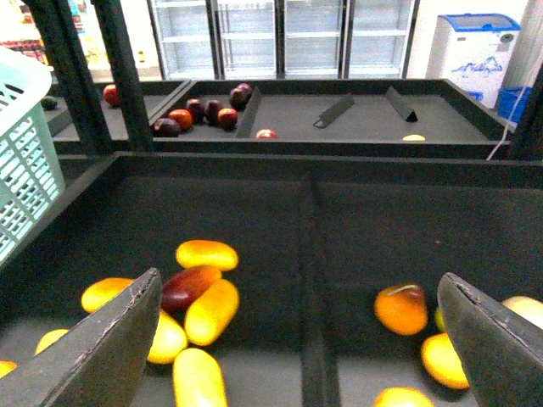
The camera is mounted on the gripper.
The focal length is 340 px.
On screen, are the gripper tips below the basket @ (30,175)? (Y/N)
Y.
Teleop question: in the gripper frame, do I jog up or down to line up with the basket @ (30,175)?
Move the gripper down.
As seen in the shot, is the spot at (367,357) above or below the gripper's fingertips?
The spot at (367,357) appears below the gripper's fingertips in the shot.
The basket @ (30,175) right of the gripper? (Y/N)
N
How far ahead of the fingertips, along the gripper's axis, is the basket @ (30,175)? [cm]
About 30.1 centimetres along the axis.
